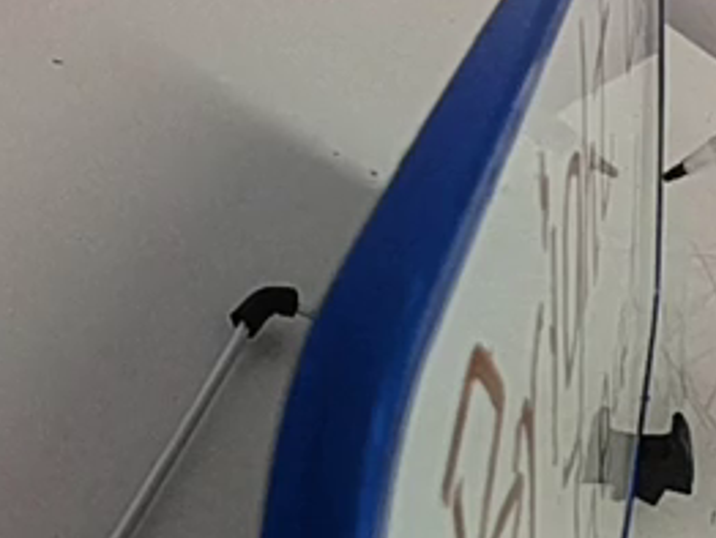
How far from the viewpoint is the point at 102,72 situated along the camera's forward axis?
1.368 ft

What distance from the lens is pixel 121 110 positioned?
40.0 cm

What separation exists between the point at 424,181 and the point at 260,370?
0.26 metres

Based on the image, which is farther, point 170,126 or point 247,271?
point 170,126

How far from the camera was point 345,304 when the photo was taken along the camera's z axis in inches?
2.23

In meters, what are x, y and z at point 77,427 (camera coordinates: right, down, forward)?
(-0.088, 0.048, 0.279)

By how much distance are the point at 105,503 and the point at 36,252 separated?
0.351 feet

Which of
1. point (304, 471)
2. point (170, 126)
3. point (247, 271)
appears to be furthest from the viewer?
point (170, 126)

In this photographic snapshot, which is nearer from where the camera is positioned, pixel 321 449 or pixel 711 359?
pixel 321 449

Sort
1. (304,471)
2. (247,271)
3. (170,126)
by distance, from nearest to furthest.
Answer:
1. (304,471)
2. (247,271)
3. (170,126)

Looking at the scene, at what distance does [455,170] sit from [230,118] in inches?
14.29

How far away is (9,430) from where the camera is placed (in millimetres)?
270

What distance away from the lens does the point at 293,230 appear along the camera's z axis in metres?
0.38

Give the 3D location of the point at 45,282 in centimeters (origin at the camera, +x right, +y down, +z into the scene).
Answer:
(-11.0, 0.3, 31.7)

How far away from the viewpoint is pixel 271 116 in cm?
43.2

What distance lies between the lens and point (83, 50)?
1.397ft

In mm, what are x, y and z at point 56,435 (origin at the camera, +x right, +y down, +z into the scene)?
(-93, 49, 273)

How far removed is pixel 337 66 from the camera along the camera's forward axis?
48.3 centimetres

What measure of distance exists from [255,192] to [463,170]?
324 millimetres

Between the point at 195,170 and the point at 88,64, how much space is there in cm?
8.8

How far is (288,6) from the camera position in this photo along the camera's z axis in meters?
0.52
